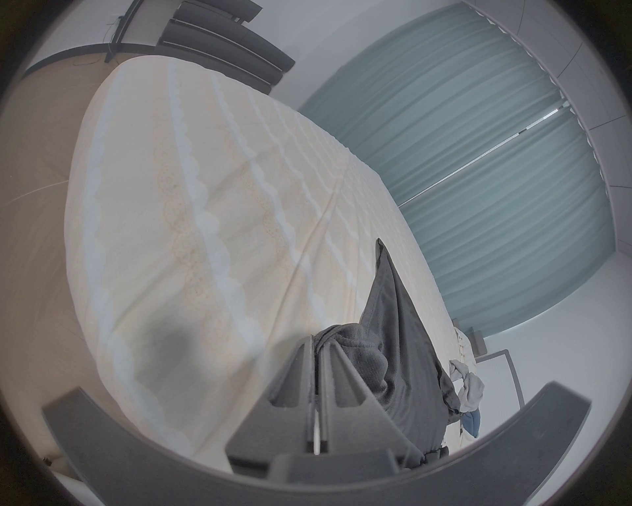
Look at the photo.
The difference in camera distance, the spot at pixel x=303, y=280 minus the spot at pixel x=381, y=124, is -117.2 centimetres.
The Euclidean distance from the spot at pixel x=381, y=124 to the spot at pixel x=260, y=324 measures 188.1 centimetres.
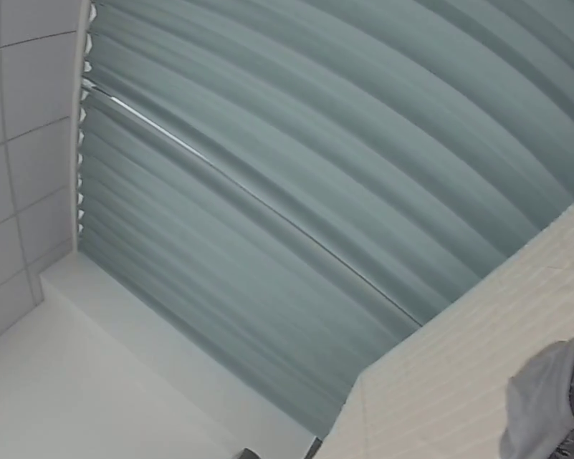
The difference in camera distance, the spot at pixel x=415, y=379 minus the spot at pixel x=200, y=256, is -134.6 centimetres.
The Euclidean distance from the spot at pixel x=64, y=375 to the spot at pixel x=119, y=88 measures 234.5 centimetres.
